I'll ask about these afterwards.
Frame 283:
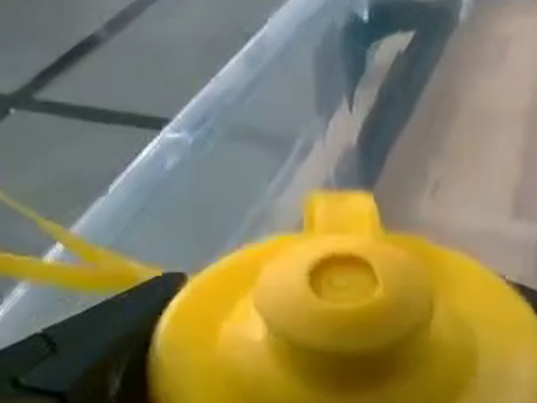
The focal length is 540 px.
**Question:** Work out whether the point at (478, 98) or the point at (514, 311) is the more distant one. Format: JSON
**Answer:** {"result": "point at (478, 98)"}

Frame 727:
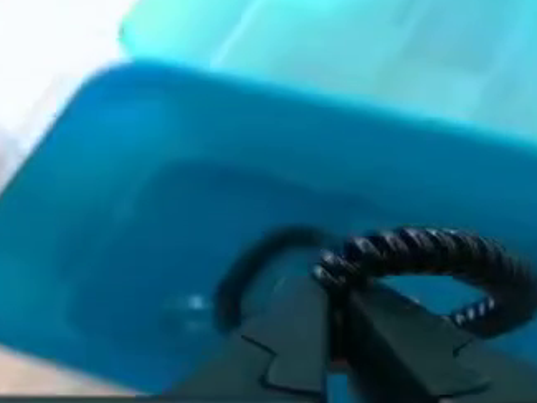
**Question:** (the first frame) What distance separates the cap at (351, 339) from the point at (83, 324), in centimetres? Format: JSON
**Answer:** {"result_cm": 4.4}

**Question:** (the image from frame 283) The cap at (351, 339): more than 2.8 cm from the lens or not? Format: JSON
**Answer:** {"result": true}

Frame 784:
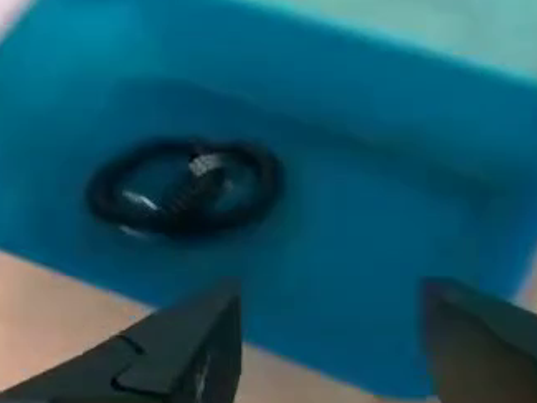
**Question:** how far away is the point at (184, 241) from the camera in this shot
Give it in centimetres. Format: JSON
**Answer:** {"result_cm": 23.4}

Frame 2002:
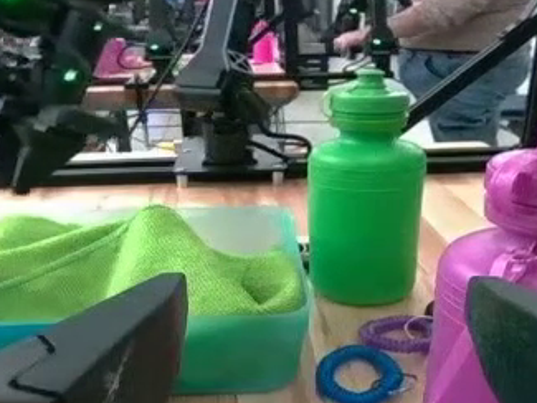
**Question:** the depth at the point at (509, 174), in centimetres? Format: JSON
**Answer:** {"result_cm": 21.0}

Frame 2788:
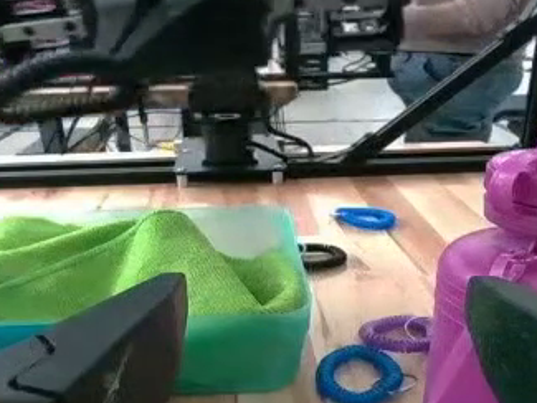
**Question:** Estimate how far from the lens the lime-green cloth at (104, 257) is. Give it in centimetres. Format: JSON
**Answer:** {"result_cm": 37.9}

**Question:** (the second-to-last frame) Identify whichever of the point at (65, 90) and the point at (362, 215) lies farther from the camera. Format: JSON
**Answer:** {"result": "point at (65, 90)"}

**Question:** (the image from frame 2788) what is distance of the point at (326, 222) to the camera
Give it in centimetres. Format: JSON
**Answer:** {"result_cm": 59.3}

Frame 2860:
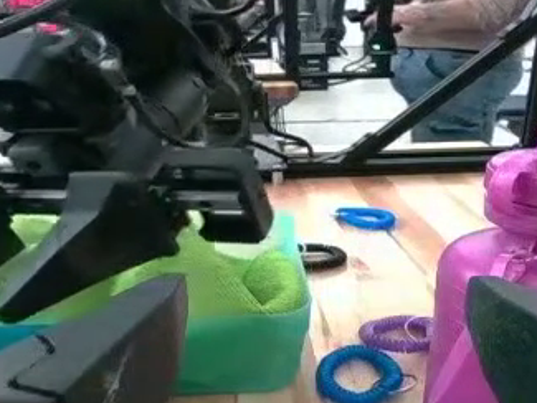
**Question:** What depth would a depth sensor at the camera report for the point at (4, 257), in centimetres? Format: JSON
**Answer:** {"result_cm": 26.7}

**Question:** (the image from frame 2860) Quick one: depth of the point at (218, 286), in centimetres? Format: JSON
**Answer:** {"result_cm": 31.1}

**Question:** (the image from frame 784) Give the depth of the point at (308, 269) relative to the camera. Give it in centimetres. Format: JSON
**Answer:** {"result_cm": 22.5}

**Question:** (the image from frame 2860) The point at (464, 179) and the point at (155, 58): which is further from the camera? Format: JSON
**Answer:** {"result": "point at (464, 179)"}

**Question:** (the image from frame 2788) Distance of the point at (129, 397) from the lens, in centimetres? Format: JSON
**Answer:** {"result_cm": 7.9}

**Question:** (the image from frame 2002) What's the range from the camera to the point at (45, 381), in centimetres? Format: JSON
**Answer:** {"result_cm": 6.5}

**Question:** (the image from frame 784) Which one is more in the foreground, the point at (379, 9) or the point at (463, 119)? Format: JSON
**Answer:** {"result": "point at (463, 119)"}

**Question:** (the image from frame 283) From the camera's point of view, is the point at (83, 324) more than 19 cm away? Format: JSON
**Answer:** {"result": false}

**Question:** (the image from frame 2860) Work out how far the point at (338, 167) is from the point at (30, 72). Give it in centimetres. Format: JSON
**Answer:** {"result_cm": 56.8}

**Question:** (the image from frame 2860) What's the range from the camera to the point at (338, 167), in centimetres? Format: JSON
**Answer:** {"result_cm": 75.8}

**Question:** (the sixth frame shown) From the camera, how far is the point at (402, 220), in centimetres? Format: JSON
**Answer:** {"result_cm": 59.9}

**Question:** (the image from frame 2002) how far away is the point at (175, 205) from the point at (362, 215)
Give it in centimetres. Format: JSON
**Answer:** {"result_cm": 30.8}

